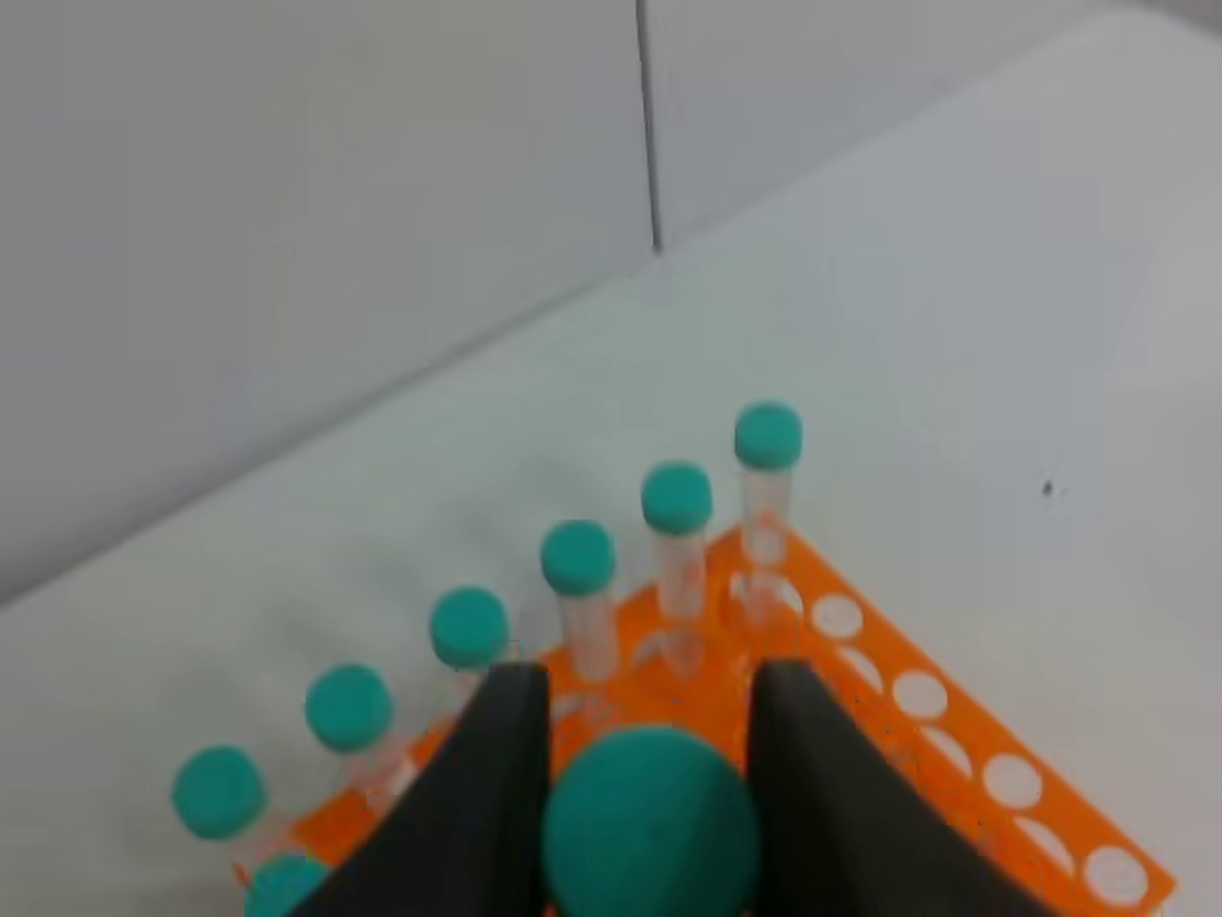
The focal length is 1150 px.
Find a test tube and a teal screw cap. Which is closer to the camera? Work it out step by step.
Test tube: at (770, 425), depth ~ 33.7 cm
Teal screw cap: at (350, 705), depth ~ 28.3 cm
Comparison: 28.3 < 33.7
Closer to the camera: teal screw cap
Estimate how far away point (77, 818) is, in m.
0.39
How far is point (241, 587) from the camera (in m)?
0.46
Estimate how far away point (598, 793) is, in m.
0.11
